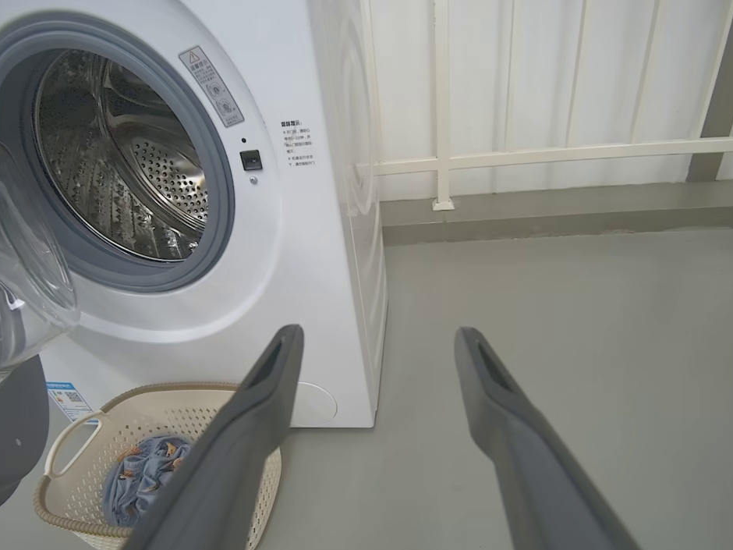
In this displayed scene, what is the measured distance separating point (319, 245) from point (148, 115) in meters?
0.453

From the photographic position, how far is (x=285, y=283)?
47.5 centimetres

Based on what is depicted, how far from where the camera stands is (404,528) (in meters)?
0.491

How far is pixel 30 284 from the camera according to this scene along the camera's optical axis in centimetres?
31.7

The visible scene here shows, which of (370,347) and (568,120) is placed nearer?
(370,347)

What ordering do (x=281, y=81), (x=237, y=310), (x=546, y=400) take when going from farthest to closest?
1. (x=546, y=400)
2. (x=237, y=310)
3. (x=281, y=81)

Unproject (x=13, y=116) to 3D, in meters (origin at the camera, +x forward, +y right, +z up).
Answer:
(0.436, -0.417, 0.187)

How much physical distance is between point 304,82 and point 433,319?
24.59 inches

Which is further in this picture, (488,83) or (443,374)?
(488,83)

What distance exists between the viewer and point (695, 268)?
924 millimetres

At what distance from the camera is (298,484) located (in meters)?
0.559

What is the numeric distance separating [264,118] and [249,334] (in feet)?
0.929

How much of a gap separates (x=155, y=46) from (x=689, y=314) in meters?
1.011

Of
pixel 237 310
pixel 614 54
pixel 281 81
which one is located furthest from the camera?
pixel 614 54

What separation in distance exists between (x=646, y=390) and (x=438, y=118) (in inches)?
31.97

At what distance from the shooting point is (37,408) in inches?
14.39

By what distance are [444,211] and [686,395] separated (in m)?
0.766

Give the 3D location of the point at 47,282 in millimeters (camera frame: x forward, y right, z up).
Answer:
(336, -283, -6)

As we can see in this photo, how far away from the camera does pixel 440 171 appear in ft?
3.799

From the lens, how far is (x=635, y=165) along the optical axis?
3.931ft

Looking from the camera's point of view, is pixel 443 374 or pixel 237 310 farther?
pixel 443 374

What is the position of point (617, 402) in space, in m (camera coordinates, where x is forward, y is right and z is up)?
(0.619, 0.403, -0.205)

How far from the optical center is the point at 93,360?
23.15 inches
